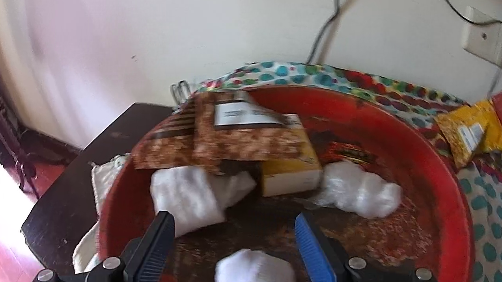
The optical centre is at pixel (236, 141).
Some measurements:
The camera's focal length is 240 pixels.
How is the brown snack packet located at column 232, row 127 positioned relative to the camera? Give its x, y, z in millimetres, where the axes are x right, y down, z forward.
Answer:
[-1, -14, 154]
